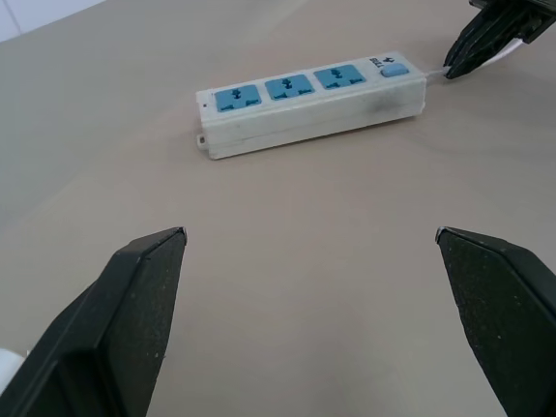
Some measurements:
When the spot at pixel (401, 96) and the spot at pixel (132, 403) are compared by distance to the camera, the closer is the spot at pixel (132, 403).
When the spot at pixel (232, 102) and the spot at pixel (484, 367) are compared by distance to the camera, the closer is the spot at pixel (484, 367).
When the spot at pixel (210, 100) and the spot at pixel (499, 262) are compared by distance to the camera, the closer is the spot at pixel (499, 262).
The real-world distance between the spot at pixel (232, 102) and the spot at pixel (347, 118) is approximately 3.6 in.
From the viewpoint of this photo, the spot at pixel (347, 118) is 12.0 in away.
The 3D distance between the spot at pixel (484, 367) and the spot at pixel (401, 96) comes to 10.2 in.
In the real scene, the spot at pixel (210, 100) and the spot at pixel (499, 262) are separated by 10.8 in, point to point.
